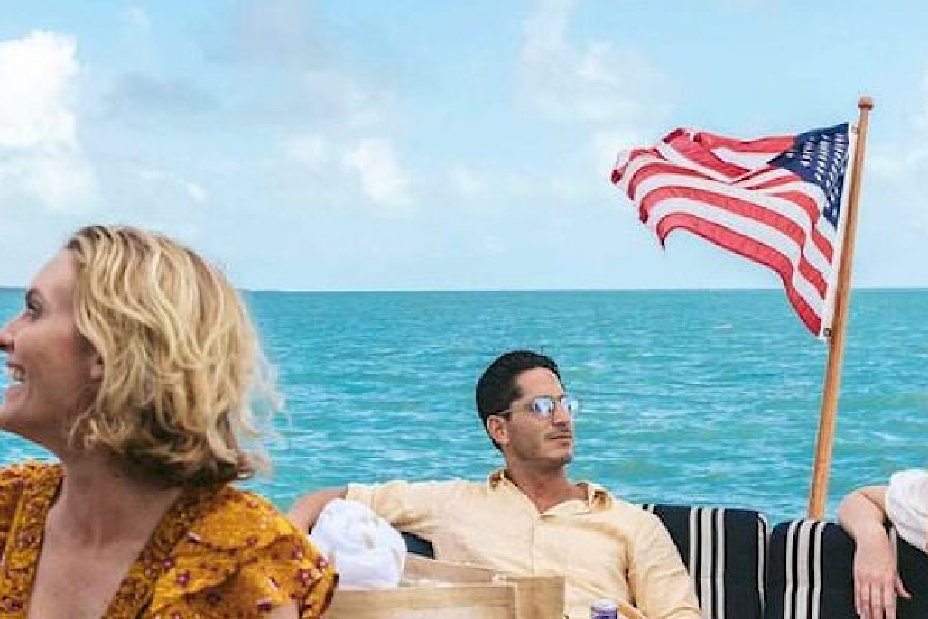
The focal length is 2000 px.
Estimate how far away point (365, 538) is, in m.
2.320
